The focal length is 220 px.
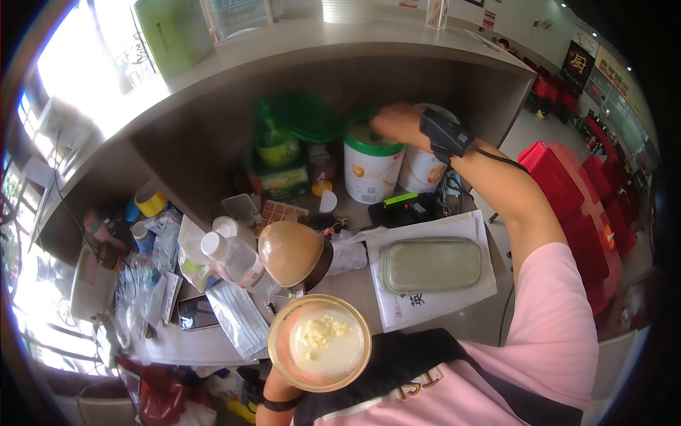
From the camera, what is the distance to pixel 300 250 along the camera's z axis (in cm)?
23.3

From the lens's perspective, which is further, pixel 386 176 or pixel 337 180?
pixel 337 180

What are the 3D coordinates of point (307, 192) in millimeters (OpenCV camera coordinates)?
(-61, -62, 515)

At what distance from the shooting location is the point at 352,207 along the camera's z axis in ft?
1.665

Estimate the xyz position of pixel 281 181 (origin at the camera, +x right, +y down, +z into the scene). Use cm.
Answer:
(-11.3, -8.0, 46.3)

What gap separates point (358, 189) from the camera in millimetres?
473

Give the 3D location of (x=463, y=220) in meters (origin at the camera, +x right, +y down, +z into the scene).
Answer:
(0.288, 0.004, 0.420)

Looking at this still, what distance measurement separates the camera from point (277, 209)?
1.662 feet

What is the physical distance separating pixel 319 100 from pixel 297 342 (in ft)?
1.445

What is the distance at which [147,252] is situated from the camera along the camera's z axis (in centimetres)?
40.9

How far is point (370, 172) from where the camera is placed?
0.412 m

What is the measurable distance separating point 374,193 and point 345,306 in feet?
1.135

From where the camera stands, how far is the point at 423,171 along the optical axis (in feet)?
1.443

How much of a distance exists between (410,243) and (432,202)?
0.156 meters

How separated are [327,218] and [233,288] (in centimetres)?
26.0

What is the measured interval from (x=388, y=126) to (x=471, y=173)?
156 millimetres

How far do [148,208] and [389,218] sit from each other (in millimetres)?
566

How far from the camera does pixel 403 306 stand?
38.7cm

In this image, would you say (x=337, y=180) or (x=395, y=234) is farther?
(x=337, y=180)

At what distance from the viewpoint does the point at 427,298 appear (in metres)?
0.395
